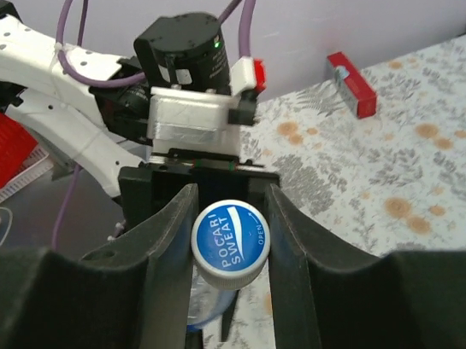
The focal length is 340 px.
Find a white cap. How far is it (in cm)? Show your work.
Position in the image: (230, 233)
Opposite edges: (230, 200), (230, 289)
Size in the image = 289 - 200 = 89 px
True size ≈ 2.9 cm
Distance = focal length * true size / size in the image = 340 * 2.9 / 89 = 11.1 cm
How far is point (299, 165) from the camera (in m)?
0.643
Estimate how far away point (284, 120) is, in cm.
74.5
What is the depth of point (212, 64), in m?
0.249
